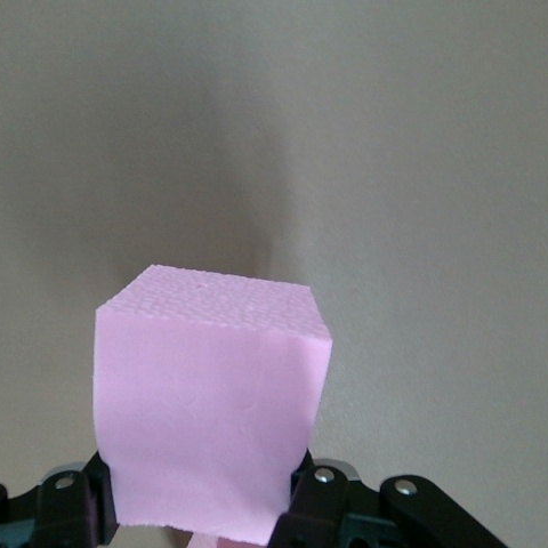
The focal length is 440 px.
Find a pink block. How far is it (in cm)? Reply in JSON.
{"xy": [212, 360], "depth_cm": 11.0}
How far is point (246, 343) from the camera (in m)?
0.109
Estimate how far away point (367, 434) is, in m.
0.238
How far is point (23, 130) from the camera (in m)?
0.222
